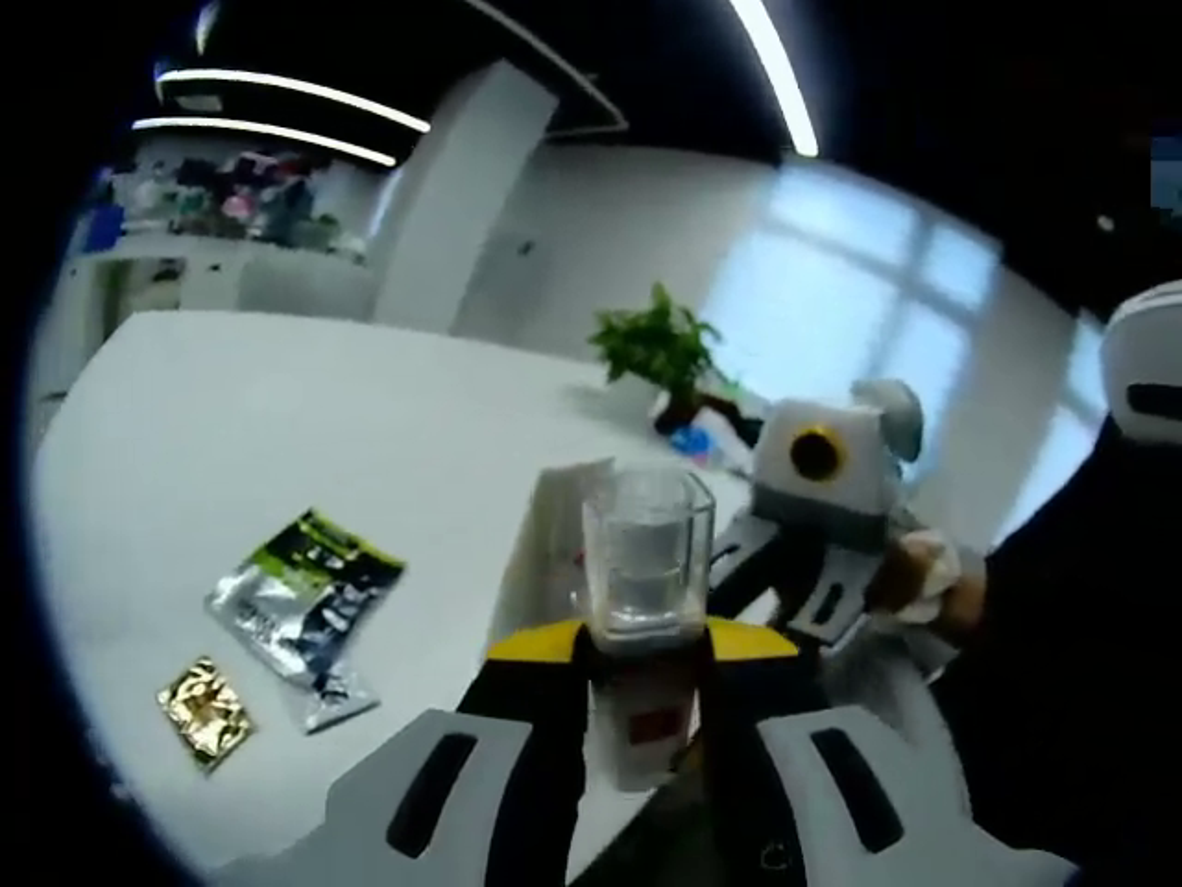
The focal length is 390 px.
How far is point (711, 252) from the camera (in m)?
2.31
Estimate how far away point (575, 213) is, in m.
2.69
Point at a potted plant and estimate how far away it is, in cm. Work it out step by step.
Position in the image: (654, 342)
Edge pixels: (617, 310), (703, 397)
Span in pixels = √((703 − 617)² + (397 − 310)²) = 122 px
Real span ≈ 35.2 cm
Depth = focal length × real span ÷ span in pixels = 390 × 35.2 ÷ 122 = 112.5 cm
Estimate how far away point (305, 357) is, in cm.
52.9
